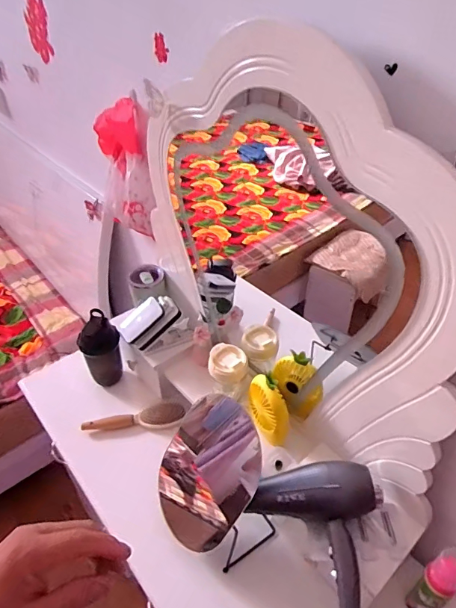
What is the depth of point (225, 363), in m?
0.775
